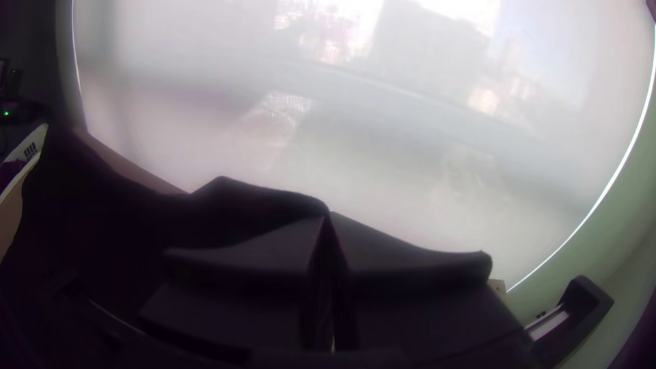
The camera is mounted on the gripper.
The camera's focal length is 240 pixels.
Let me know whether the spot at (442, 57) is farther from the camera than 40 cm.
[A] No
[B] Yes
A
